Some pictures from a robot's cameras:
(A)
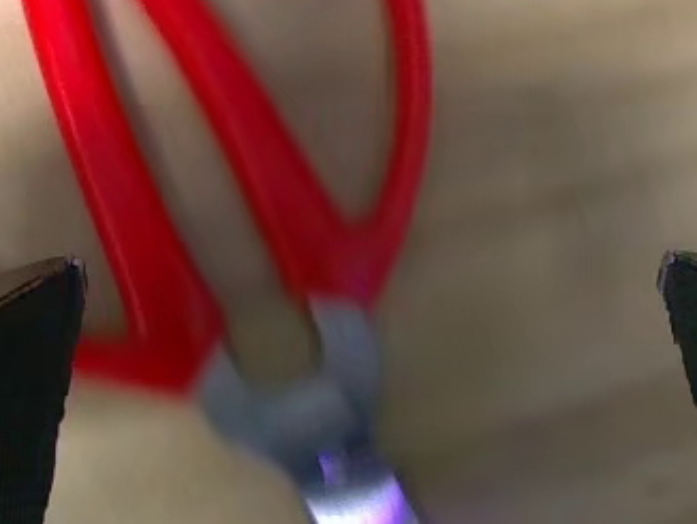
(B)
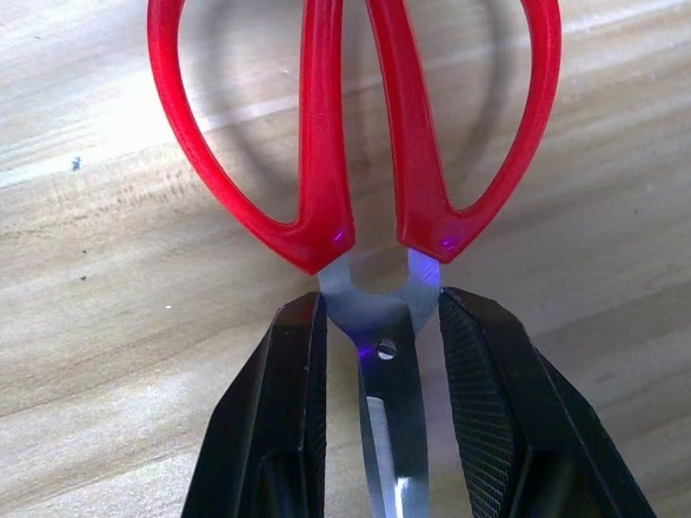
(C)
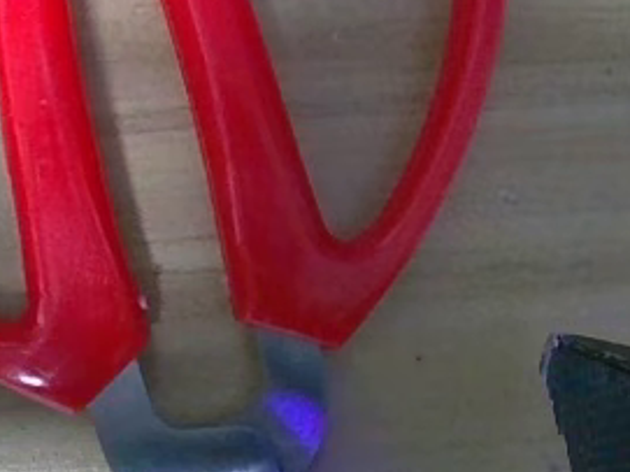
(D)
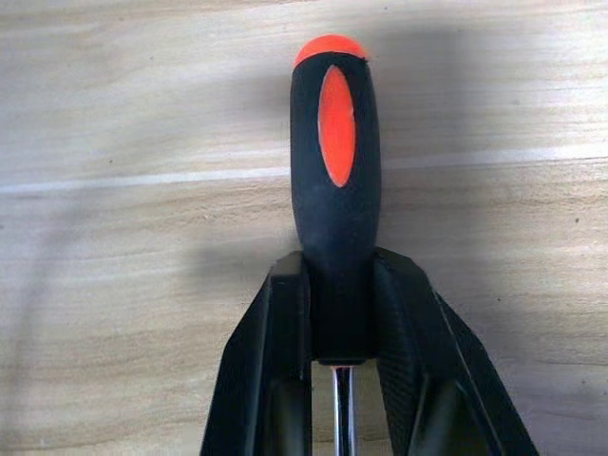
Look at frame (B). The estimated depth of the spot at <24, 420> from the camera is 11.3 cm.
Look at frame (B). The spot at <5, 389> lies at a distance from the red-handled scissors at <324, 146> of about 10.0 cm.
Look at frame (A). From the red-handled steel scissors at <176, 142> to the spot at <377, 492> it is 6.3 cm.
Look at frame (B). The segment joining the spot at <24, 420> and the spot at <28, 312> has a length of 2.7 cm.
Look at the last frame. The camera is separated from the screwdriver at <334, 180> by 8.8 cm.
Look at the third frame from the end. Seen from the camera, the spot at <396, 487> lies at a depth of 9.8 cm.
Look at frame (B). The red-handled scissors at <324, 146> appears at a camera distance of 9.5 cm.
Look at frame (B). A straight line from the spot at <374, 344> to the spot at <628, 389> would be 7.6 cm long.
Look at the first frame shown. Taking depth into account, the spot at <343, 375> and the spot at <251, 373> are 1.4 cm apart.
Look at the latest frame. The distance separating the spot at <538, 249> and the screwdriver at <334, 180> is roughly 6.2 cm.
